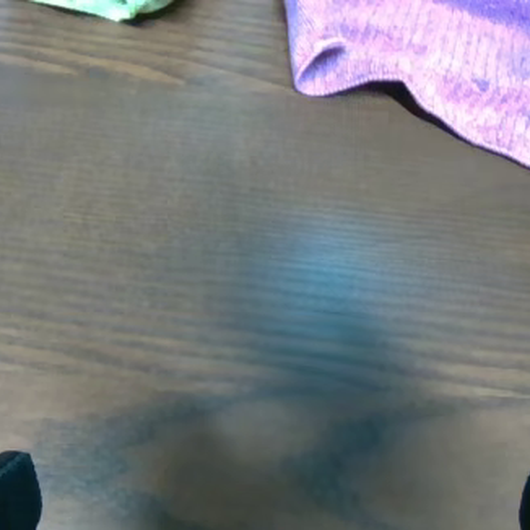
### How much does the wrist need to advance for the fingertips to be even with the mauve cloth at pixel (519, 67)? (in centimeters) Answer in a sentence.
The fingertips would draw even with the mauve cloth at pixel (519, 67) after a forward move of 29 cm.

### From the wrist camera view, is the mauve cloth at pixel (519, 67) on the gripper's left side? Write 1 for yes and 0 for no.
0

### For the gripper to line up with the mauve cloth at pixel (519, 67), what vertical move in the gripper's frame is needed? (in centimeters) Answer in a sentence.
Looking through the wrist camera, the vertical separation between the gripper's forward line and the mauve cloth at pixel (519, 67) is 5 cm up.

